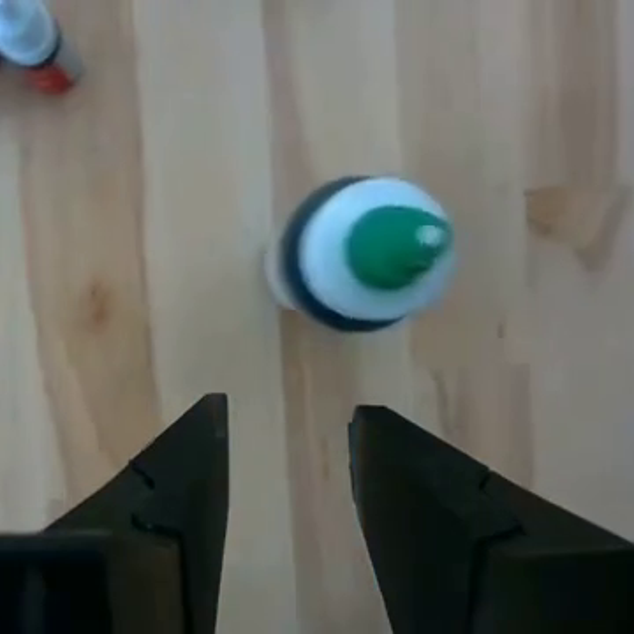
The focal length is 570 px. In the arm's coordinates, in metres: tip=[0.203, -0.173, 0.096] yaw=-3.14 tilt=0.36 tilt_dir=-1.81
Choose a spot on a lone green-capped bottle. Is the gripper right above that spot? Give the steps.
Lone green-capped bottle: at (367, 256)
Spot straight below the gripper: (250, 378)
Gap right in the picture: about 0.011 m
Gap up in the picture: about 0.031 m
Picture right, in the arm's axes = (cos(yaw), sin(yaw)) = (cos(-3.14), sin(-3.14)) = (-1.000, -0.002)
Picture up, in the arm's axes = (-sin(yaw), cos(yaw)) = (0.002, -1.000)
Move = gap right * picture right + gap up * picture up = 0.011 * (-1.000, -0.002) + 0.031 * (0.002, -1.000) = (-0.011, -0.031) m
Goal = tip + move = (0.203, -0.173) + (-0.011, -0.031) = (0.192, -0.204) m
Length of the move = sqrt((-0.011)^2 + (-0.031)^2) = 0.033 m
Lined up (within 0.02 m)? 0.033 >= 0.02, so no
